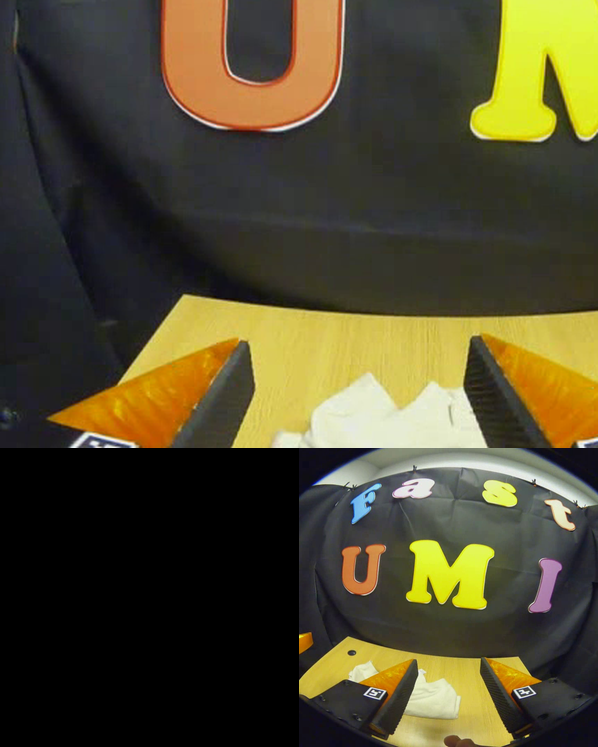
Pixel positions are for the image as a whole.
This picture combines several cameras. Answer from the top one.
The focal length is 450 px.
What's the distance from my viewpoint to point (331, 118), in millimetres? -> Point (331, 118) sits about 465mm away.
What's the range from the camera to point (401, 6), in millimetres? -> About 398mm from the camera.
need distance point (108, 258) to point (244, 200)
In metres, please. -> It's about 0.265m.
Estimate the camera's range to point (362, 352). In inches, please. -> About 20.8in from the camera.
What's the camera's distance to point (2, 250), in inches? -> 22.9in or so.
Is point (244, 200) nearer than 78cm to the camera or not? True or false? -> true
